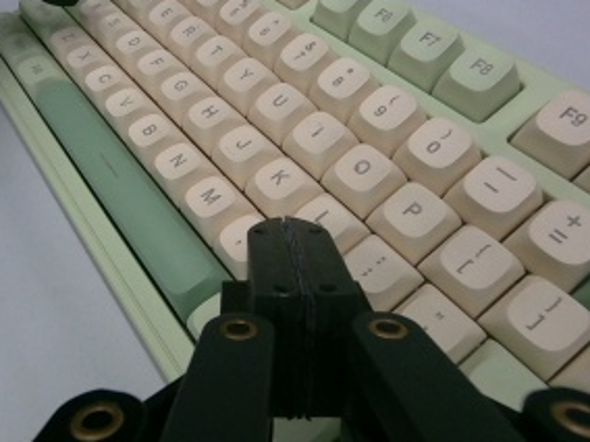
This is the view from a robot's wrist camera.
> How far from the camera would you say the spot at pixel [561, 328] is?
Around 103 millimeters
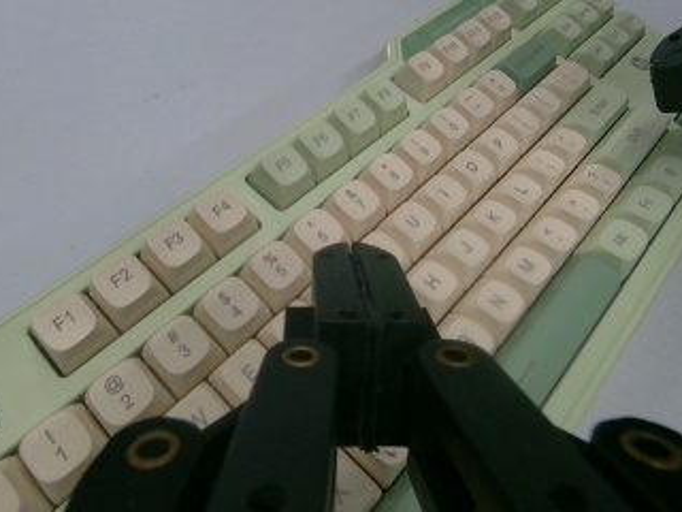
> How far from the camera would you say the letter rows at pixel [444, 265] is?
Around 157 millimeters
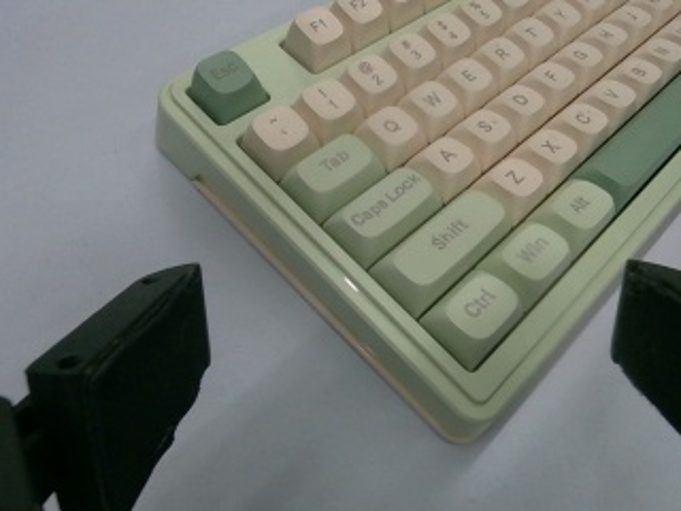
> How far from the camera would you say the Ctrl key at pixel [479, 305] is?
Around 115 millimeters
